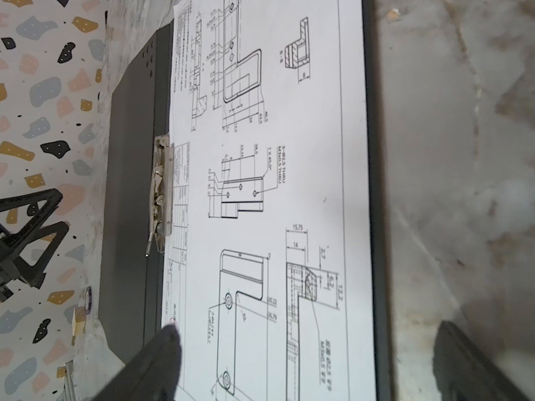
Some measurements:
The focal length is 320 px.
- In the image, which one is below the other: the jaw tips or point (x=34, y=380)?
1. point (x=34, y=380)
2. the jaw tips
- 1
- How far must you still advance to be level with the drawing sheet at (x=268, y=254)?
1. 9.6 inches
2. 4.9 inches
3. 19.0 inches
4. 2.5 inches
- 4
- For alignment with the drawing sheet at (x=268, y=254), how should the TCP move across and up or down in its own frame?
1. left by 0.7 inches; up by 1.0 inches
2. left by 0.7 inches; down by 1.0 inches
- 2
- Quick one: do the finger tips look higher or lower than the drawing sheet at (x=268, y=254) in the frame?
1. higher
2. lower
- 2
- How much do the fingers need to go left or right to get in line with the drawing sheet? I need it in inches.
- Left by 0.7 inches
